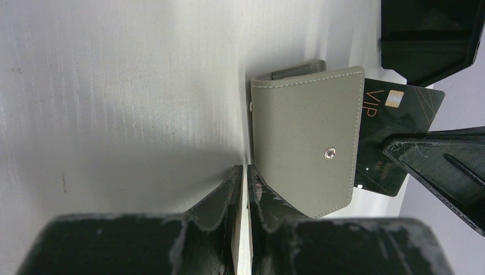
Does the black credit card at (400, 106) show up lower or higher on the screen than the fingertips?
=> The black credit card at (400, 106) is higher in the picture.
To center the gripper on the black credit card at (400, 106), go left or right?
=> It's right for the black credit card at (400, 106).
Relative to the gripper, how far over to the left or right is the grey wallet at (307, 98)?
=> 3.6 cm right, roughly.
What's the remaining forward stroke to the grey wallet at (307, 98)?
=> Looks like 2.2 cm.
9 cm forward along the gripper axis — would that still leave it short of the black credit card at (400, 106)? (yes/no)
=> No.
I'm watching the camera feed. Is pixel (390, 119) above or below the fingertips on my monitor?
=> Pixel (390, 119) appears above the fingertips in the 2D image.
